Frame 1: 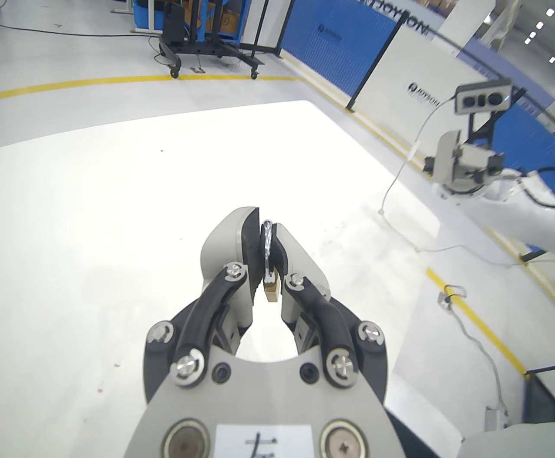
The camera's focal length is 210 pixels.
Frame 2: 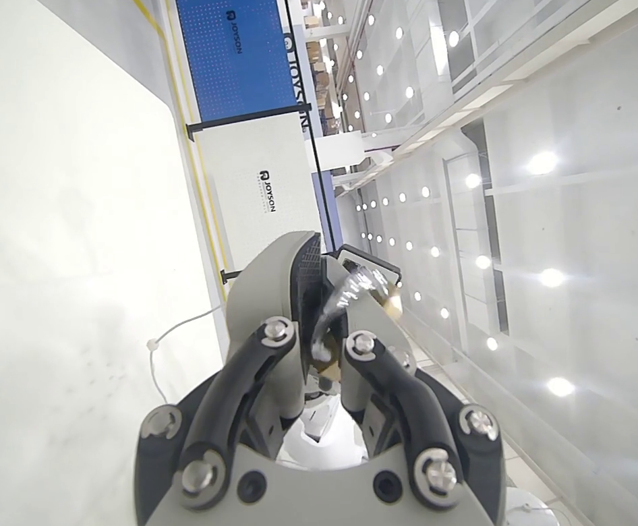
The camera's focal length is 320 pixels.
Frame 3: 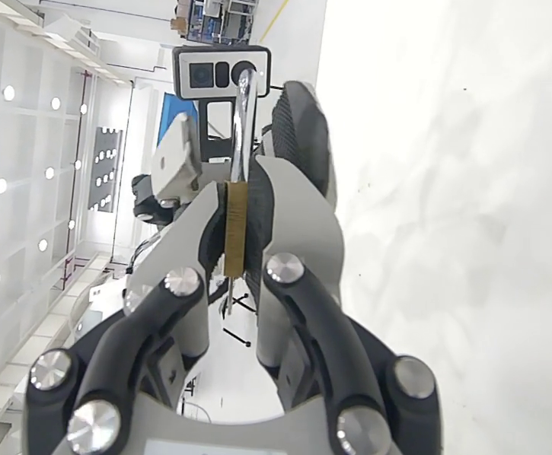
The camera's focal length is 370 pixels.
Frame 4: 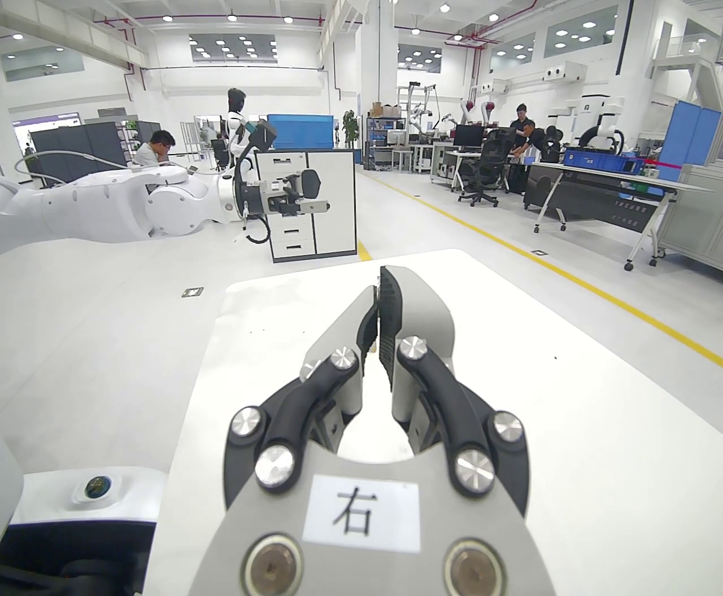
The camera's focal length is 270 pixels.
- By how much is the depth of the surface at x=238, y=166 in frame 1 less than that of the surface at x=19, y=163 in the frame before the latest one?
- 4.34 metres
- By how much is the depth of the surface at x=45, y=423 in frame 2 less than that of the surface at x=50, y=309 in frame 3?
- 5.66 metres
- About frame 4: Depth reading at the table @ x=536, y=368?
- 0.37 metres
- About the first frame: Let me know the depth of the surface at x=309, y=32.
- 2.62 metres
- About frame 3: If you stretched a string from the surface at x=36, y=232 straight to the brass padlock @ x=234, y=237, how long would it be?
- 6.62 metres
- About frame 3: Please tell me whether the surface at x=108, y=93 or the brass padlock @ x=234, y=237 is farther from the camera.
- the surface at x=108, y=93
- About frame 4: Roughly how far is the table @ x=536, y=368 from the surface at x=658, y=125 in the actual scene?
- 6.52 metres
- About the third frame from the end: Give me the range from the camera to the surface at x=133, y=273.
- 0.41 metres
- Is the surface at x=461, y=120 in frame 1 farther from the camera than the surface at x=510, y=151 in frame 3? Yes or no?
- yes
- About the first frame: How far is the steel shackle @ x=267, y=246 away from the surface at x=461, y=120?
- 3.08 metres
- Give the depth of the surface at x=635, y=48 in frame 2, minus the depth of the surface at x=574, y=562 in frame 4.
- 3.12 metres
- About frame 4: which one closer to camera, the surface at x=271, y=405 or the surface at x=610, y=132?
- the surface at x=271, y=405
